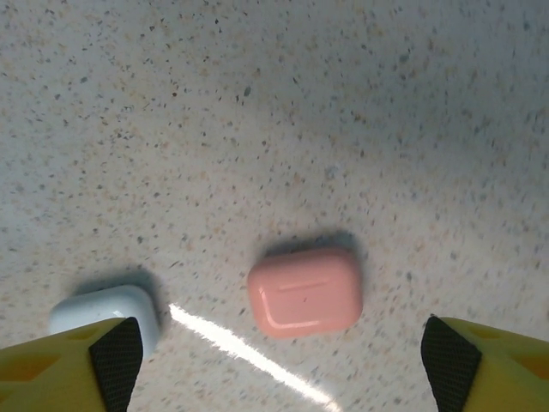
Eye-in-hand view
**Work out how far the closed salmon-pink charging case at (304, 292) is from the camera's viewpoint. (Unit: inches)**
~6.8in

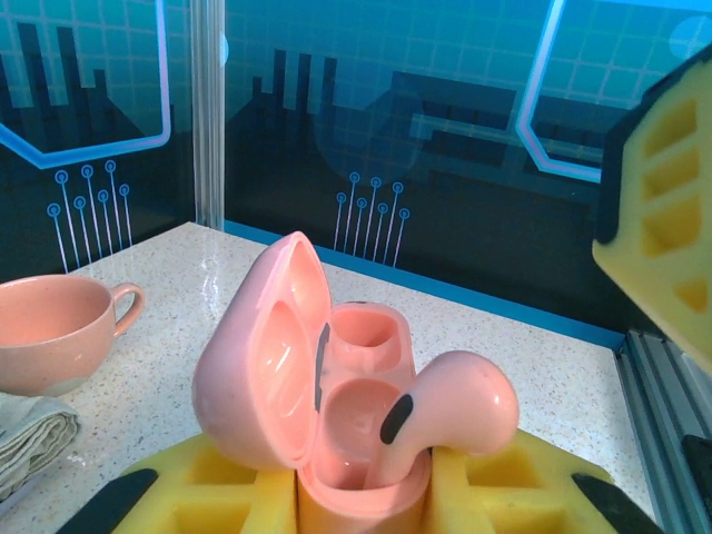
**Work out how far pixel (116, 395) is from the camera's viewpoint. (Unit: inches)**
~15.8in

